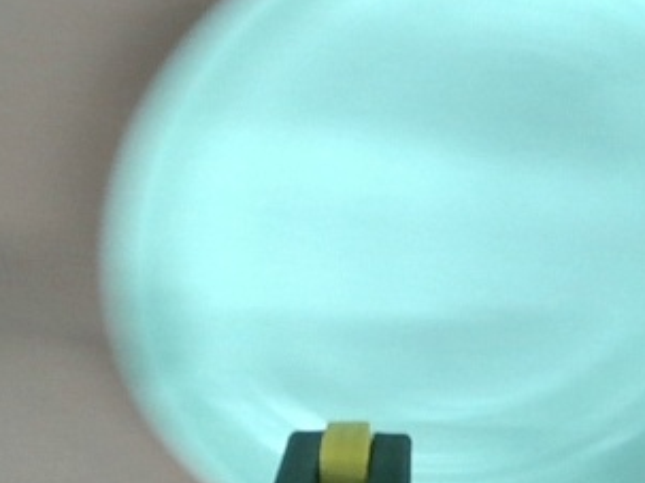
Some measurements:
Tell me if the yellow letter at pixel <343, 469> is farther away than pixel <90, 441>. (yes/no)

no

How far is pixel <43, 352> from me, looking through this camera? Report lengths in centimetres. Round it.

25cm or so.

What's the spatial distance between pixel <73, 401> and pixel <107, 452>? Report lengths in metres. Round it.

Somewhere around 0.02m.

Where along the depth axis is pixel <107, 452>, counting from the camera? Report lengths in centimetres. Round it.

That's 27cm.

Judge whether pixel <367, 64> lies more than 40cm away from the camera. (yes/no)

no

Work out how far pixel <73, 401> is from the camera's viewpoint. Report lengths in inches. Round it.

The camera is 10in from pixel <73, 401>.

